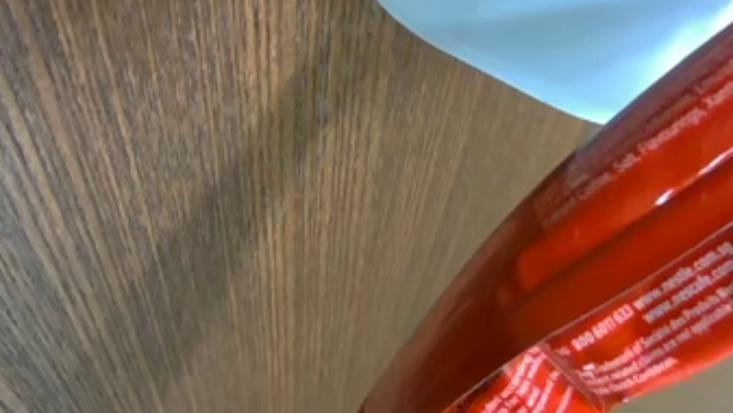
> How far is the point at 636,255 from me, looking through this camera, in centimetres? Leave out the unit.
6.5
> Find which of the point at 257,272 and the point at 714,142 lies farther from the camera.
point at 257,272
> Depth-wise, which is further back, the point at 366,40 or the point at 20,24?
point at 366,40
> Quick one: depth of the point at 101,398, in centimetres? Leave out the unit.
15.0
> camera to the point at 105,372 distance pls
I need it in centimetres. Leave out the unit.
14.6
